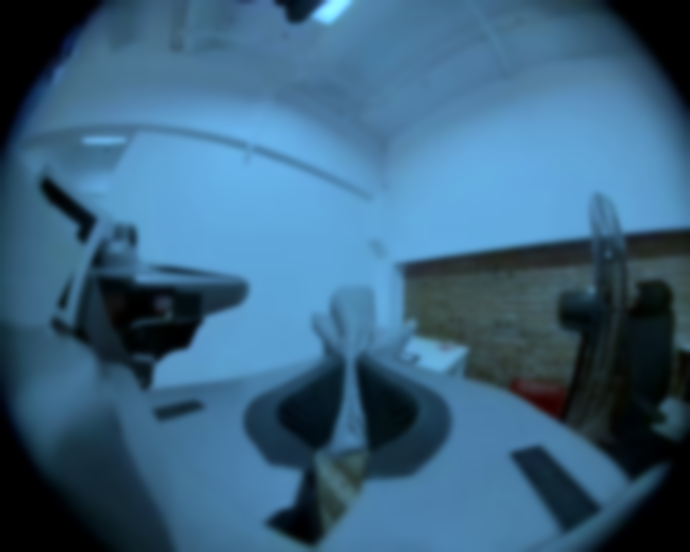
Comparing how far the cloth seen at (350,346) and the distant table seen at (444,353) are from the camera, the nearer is the cloth.
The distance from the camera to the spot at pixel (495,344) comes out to 891 mm.
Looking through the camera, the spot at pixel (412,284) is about 1570 mm away.
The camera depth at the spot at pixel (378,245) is 1571 mm.
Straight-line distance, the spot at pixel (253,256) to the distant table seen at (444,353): 1351 mm.
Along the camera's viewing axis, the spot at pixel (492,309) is 955 mm out.
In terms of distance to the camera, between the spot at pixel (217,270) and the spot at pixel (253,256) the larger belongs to the spot at pixel (253,256).
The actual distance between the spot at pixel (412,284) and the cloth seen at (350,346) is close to 1587 mm.
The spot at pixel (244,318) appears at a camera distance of 919 mm.
